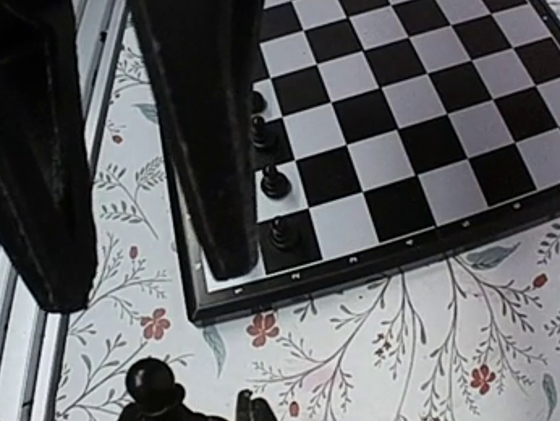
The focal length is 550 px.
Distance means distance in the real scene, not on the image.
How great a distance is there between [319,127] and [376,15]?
96 mm

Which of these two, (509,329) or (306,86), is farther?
(306,86)

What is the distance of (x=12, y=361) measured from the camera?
0.312 m

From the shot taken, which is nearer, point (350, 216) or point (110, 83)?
point (350, 216)

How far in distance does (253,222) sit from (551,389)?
25.1 cm

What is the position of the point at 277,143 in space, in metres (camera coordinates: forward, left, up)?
(0.327, 0.001, 0.040)

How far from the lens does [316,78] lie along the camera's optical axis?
0.343 m

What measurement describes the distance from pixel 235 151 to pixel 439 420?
24.1 cm

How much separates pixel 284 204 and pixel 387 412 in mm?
127

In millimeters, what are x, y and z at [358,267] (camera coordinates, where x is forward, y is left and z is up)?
(291, -42, -31)

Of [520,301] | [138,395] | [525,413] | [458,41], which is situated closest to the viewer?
[138,395]

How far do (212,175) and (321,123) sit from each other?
10.16 inches

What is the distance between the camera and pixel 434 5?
1.154 ft

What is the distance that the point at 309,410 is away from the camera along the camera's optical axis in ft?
0.918

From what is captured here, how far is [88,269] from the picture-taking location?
3.73 inches

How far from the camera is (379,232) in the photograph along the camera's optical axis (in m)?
0.296

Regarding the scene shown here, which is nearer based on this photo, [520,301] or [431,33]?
[520,301]

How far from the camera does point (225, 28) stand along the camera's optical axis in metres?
0.070

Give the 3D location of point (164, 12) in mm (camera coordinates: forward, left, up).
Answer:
(68, 15, 26)

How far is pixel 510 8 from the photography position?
0.341m

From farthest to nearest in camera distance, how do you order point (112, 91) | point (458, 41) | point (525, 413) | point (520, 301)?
point (112, 91), point (458, 41), point (520, 301), point (525, 413)

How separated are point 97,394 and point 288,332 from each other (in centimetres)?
11.6

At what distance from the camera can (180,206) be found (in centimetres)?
32.1
